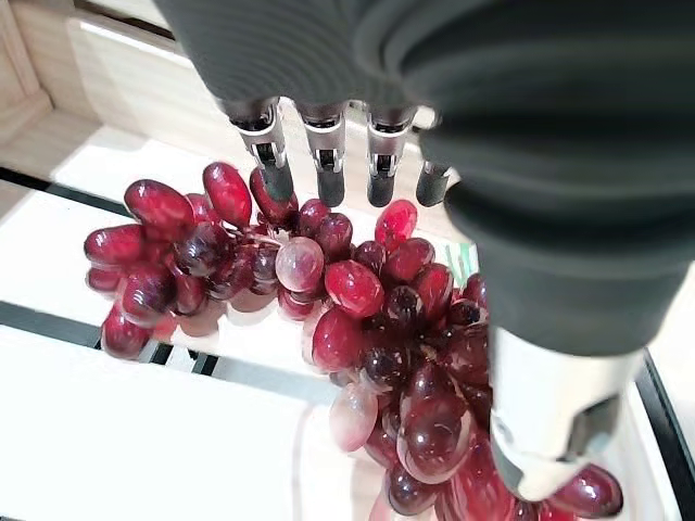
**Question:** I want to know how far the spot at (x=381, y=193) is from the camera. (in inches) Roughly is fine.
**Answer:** 6 inches

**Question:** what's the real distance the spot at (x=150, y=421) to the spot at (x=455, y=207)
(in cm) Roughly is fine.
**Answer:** 12 centimeters

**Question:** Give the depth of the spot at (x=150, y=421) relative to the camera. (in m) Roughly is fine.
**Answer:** 0.12 meters

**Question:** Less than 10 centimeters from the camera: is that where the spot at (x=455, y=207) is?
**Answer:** Yes

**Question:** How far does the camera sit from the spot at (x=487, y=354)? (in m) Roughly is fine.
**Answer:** 0.13 meters

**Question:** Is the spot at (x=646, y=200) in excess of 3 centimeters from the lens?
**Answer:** Yes

